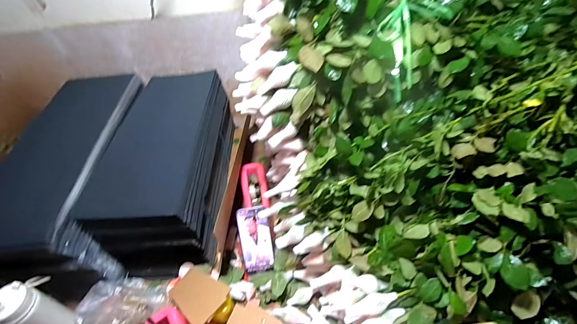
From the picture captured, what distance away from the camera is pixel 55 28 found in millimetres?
894

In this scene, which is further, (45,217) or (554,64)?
(45,217)

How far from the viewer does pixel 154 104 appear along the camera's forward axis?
0.93 m

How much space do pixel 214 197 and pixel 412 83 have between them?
1.847 ft

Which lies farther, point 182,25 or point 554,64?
point 182,25

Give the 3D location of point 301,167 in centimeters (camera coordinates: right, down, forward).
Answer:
(2.8, 1.2, 65.8)

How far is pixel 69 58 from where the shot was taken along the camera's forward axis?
37.71 inches

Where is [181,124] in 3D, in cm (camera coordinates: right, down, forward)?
(-31.5, -11.1, 90.0)

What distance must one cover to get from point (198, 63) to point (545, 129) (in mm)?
901

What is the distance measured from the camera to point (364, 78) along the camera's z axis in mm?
575

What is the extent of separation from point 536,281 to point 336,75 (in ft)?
1.57

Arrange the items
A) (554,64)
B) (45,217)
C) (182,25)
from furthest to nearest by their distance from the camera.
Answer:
(182,25), (45,217), (554,64)

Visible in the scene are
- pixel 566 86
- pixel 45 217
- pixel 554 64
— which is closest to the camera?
pixel 566 86

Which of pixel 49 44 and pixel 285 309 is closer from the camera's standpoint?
pixel 285 309

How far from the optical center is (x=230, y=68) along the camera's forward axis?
3.276 ft

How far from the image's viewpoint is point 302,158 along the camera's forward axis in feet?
2.15

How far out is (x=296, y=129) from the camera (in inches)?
24.50

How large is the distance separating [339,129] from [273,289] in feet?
1.24

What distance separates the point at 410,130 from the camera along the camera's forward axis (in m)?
0.58

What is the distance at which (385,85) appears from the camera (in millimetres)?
591

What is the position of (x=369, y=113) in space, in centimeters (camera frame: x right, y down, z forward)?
(16.5, -10.0, 62.5)

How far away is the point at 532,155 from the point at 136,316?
0.87m

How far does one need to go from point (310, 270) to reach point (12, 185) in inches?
27.63
